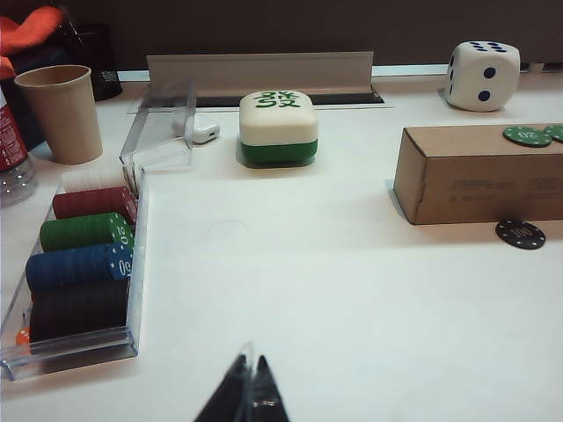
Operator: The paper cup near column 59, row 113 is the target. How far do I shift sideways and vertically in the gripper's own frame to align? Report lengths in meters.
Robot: left: 0.232, then down: 0.033
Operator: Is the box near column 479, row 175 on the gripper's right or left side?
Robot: right
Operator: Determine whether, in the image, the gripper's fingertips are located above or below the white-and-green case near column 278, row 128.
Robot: below
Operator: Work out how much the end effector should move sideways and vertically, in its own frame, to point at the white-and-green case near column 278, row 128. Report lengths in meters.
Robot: left: 0.005, then down: 0.046
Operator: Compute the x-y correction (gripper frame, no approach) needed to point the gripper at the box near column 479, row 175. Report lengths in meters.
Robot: right: 0.165, then down: 0.055
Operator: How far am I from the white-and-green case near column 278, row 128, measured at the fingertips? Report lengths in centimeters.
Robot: 34.5
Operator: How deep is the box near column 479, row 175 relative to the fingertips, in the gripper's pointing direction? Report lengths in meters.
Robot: 0.243
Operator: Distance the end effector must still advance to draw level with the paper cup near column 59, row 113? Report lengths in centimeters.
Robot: 34.7
